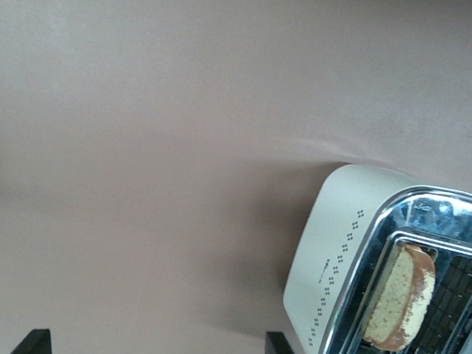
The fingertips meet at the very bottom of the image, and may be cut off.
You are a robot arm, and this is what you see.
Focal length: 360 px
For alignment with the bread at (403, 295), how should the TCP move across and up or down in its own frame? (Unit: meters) Right 0.209 m; down 0.038 m
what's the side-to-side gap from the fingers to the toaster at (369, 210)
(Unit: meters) Right 0.196 m
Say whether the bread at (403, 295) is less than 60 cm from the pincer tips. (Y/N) Y
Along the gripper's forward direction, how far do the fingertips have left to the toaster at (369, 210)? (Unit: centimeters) About 19.9 cm
